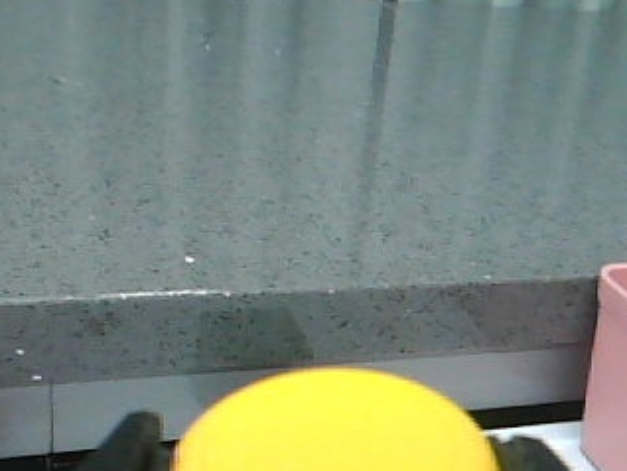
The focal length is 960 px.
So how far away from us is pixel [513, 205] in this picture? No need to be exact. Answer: 55 cm
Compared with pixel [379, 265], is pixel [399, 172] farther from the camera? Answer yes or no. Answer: yes
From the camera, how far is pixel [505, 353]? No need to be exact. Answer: 49 cm
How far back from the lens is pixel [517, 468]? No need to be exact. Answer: 10 cm
